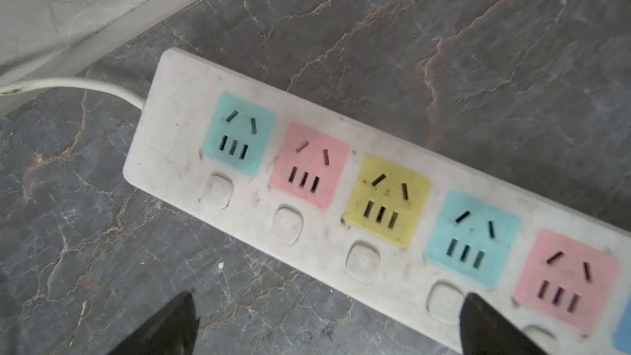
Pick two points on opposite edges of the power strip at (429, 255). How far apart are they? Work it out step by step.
Real size ≈ 7.8 cm
Endpoints: (402, 322), (466, 167)
Size in the image = √((466 − 402)² + (322 − 167)²) = 168 px
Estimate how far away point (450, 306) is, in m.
0.129
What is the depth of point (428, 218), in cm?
13.1
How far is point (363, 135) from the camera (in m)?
0.137
